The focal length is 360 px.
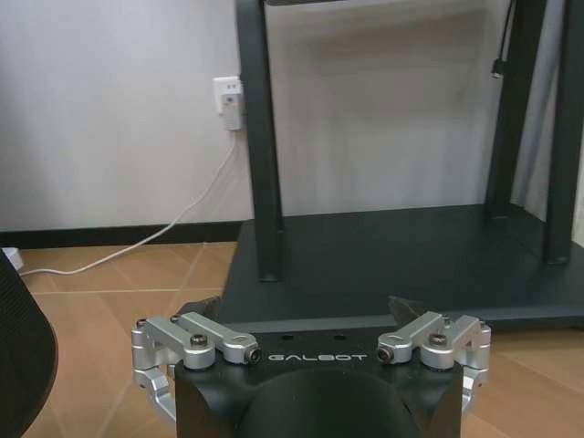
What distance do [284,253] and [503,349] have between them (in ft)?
1.400

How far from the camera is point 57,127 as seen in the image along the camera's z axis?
0.916 metres

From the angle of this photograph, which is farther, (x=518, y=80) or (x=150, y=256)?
(x=150, y=256)

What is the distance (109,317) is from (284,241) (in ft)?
1.310

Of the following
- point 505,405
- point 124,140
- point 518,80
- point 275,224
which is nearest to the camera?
point 505,405

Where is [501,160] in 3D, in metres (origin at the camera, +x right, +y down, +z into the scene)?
(0.466, -0.133, 0.773)

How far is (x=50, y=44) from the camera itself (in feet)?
2.735

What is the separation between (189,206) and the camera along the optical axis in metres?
0.956

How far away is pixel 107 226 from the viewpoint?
102.8cm

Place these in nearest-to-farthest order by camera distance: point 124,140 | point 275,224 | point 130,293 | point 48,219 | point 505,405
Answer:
1. point 505,405
2. point 275,224
3. point 130,293
4. point 124,140
5. point 48,219

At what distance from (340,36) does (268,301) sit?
1.956ft

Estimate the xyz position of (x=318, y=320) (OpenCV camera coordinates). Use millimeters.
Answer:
(48, 156, 560)

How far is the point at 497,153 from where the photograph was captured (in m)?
0.774

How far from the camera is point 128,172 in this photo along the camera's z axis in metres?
0.956

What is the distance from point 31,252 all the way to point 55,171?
0.269 meters

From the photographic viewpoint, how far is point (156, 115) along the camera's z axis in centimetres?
88.8

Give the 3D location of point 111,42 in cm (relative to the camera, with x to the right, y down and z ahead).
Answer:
(-40.8, -41.6, 82.5)

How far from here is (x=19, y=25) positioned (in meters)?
0.820

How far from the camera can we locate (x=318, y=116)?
86.5cm

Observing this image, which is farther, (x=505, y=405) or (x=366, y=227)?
(x=366, y=227)

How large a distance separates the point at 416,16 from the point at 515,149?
0.355m

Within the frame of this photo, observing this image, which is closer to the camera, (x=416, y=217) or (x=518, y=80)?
(x=518, y=80)

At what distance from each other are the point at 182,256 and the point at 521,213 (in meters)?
0.847
